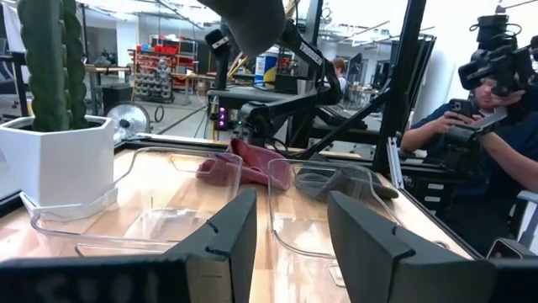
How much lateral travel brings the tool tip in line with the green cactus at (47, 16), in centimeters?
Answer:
Best guess: 31.1 cm to the left.
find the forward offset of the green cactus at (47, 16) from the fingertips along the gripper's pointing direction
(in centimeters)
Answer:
Around 30.3 cm to go.
